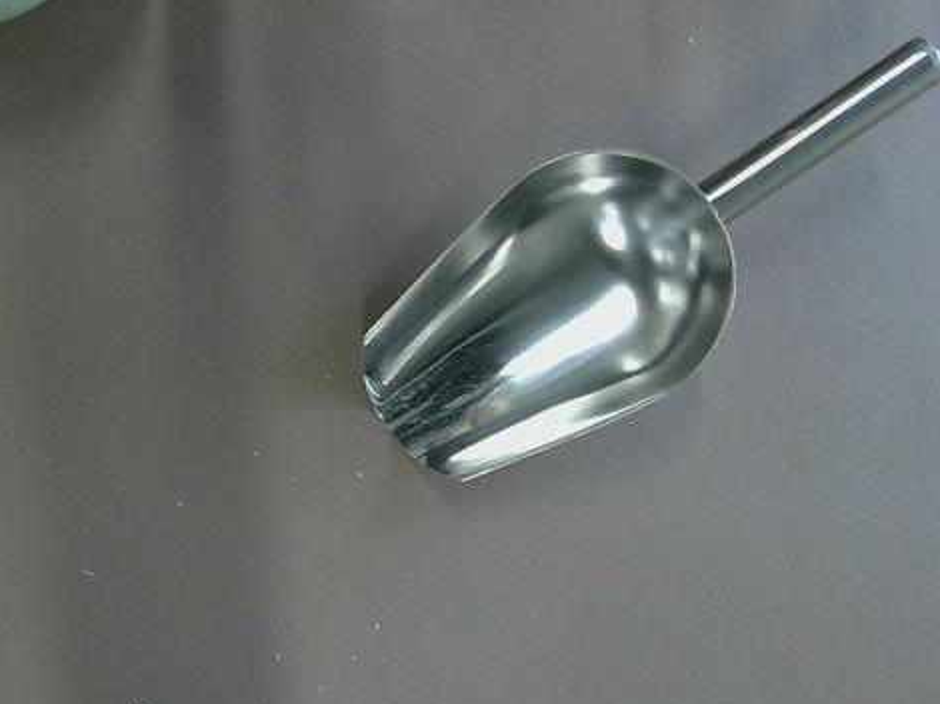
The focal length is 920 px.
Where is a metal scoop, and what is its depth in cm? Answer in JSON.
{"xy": [583, 299], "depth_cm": 35.1}
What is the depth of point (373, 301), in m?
0.381
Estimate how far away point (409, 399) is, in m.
0.369
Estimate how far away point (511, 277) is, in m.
0.351
